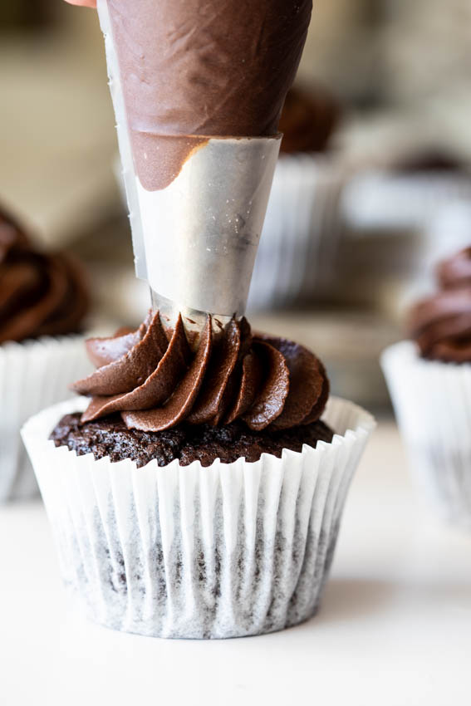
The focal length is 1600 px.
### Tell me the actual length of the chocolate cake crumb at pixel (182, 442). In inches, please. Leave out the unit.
2.2

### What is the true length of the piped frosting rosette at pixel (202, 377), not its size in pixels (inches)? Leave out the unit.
2.0

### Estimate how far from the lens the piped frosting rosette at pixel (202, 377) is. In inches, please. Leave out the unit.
12.4

